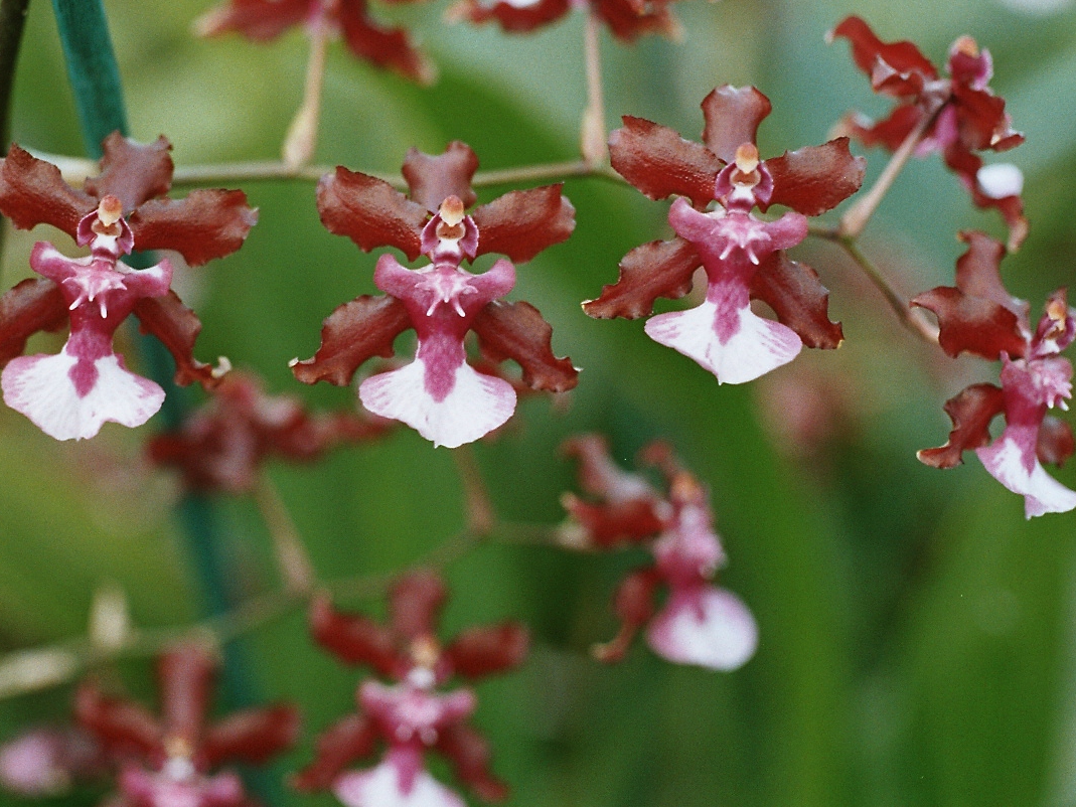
So how far away from us is the point at [433, 349] in this picture? -> Its depth is about 20.4 cm.
distance from camera to the maroon petal at [194, 224]? -> About 20.6 cm from the camera.
Now find how far the red-brown sepal at [353, 339] is from the dark red orchid flower at [440, 293]. -> Roughly 1.0 cm in a straight line.
Length of the straight line joining the flower stem at [594, 100] and the maroon petal at [194, 224]? -> About 5.0 cm, straight-line.
Judging from the image, how far is the point at [433, 349] from the point at [109, 408]? -> Around 3.1 cm.
distance camera the flower stem at [594, 100] -> 23.0 cm, roughly.
